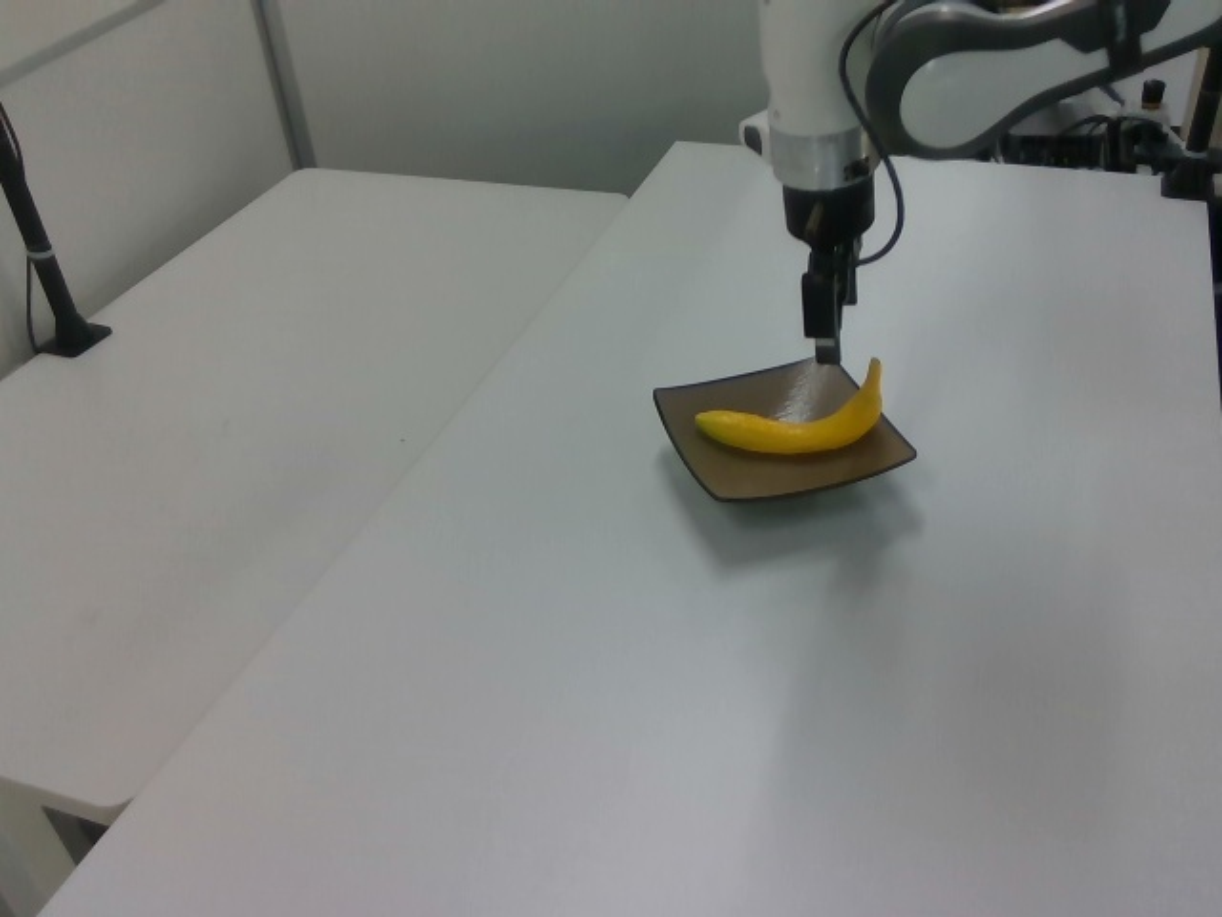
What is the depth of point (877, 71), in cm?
79.6
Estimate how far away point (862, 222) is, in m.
0.962
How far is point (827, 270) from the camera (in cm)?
97.4
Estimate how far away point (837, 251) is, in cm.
97.8
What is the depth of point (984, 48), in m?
0.763
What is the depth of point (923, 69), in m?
0.771
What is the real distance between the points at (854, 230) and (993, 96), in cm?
20.2
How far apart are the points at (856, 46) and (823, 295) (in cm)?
20.0
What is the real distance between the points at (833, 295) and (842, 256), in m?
0.050
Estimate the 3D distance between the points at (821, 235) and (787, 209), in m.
0.038
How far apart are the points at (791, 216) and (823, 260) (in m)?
0.046
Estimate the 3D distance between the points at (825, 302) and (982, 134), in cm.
20.9
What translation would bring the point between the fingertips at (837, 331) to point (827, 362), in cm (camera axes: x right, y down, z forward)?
-1.7, 3.2, -4.2
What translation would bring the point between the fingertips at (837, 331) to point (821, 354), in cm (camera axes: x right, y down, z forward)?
-2.3, 2.5, -4.7
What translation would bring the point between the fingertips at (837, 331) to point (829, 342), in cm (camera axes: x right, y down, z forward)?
-1.8, 1.6, -5.8
